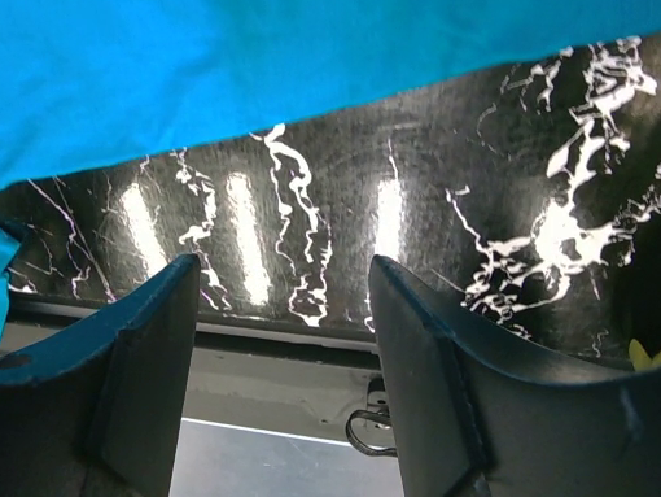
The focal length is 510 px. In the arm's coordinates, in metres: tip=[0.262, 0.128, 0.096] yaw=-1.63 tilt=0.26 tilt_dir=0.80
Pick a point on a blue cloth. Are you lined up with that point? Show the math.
Blue cloth: at (64, 27)
Going straight down, the gripper lands at: (323, 118)
Offset right in the picture ≈ -0.108 m
Offset up in the picture ≈ 0.033 m
Picture right, in the arm's axes = (cos(yaw), sin(yaw)) = (cos(-1.63), sin(-1.63)) = (-0.059, -0.998)
Picture up, in the arm's axes = (-sin(yaw), cos(yaw)) = (0.998, -0.059)
Move = offset right × picture right + offset up × picture up = -0.108 × (-0.059, -0.998) + 0.033 × (0.998, -0.059) = (0.039, 0.106) m
Target = tip + move = (0.262, 0.128) + (0.039, 0.106) = (0.301, 0.234) m
Length of the move = √(0.039² + 0.106²) = 0.113 m
Lined up (within 0.02 m)? 0.113 ≥ 0.02, so no
